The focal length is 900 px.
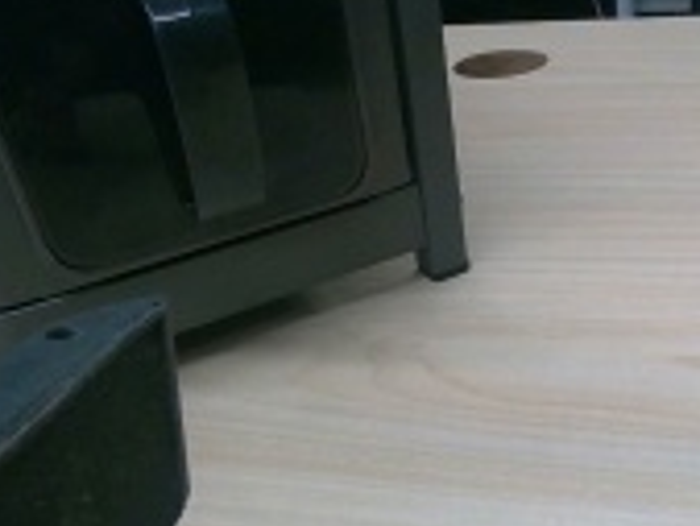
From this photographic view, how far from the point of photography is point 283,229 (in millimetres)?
288

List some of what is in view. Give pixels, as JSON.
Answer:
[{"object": "box", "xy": [39, 64]}]

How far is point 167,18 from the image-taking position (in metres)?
0.231

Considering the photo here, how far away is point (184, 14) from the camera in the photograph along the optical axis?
231 millimetres

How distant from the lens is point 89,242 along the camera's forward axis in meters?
0.263

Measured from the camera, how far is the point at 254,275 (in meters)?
0.289

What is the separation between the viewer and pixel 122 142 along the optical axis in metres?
0.255

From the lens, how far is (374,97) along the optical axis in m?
0.280

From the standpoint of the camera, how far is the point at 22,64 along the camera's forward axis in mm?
238
